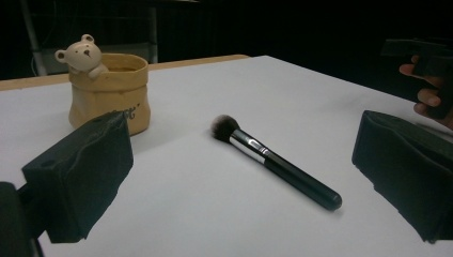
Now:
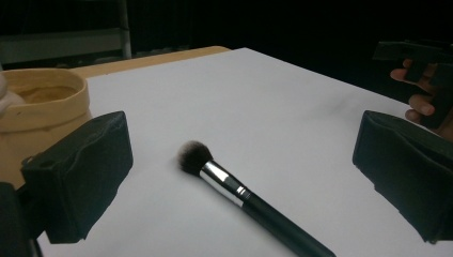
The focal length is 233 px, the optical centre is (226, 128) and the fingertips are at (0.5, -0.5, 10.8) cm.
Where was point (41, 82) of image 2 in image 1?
[112, 64]
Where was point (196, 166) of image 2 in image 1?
[226, 133]
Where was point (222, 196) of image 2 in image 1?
[247, 156]
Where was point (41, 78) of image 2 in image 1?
[113, 61]
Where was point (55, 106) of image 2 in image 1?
[127, 75]
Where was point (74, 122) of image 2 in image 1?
[138, 90]
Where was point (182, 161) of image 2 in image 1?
[215, 128]
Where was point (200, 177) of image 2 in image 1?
[229, 142]
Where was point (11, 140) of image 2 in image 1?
[98, 98]
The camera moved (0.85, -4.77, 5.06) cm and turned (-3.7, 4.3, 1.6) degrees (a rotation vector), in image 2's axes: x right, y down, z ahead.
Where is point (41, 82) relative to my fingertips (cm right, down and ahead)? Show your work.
Match in image 1: (112, 64)
Lens distortion: small
Without the rotation = (112, 64) rotated by (3.7, -4.3, -1.6) degrees = (85, 48)
Parallax in x = 85 − 41 = 44 px
Pixels from centre = 85 − 226 = -141 px
Depth = (focal length × move right − pixels from centre × move ahead) ÷ parallax = (233 × 0.85 − (-141) × 5.06) ÷ 44 = (198.05 − (-713.46)) ÷ 44 = 911.51 ÷ 44 = 20.7 cm
Right of the camera ≈ -16.7 cm
Down from the camera ≈ -4.1 cm
Offset = (right, down, depth) − fingertips = (-16.7, -4.1, 20.7) − (0.5, -0.5, 10.8) = (-17.2, -3.6, 9.9) cm
Would the fingertips close on that exact spot? no
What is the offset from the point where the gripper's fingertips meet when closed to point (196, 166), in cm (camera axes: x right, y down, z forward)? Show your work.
Match in image 1: (226, 133)
Lens distortion: small
Without the rotation = (226, 133) rotated by (3.7, -4.3, -1.6) degrees = (208, 118)
Parallax in y = 118 − 166 = -48 px
Pixels from centre = 118 − 128 = -10 px
Depth = (focal length × move down − pixels from centre × move ahead) ÷ parallax = (233 × (-4.77) − (-10) × 5.06) ÷ (-48) = (-1111.41 − (-50.6)) ÷ (-48) = -1060.81 ÷ (-48) = 22.1 cm
Right of the camera = (x − centre x) × depth ÷ focal length = (196 − 226) × 22.1 ÷ 233 = -2.8 cm
Down from the camera = (y − centre y) × depth ÷ focal length = (166 − 128) × 22.1 ÷ 233 = 3.6 cm
Offset = (right, down, depth) − fingertips = (-2.8, 3.6, 22.1) − (0.5, -0.5, 10.8) = (-3.3, 4.1, 11.3) cm
Would the fingertips close on that exact spot? no
